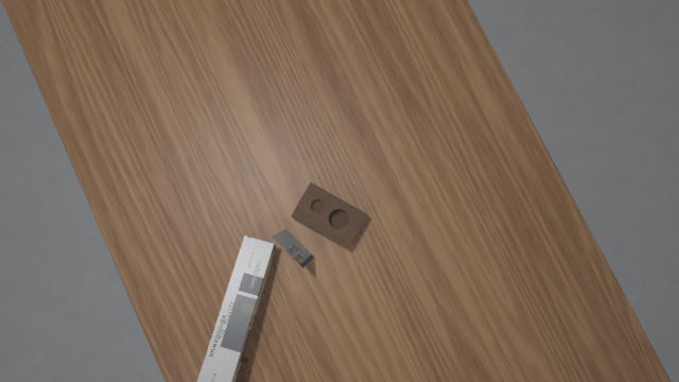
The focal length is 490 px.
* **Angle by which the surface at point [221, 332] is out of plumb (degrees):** 81
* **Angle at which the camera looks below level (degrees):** 84
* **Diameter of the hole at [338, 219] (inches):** 1
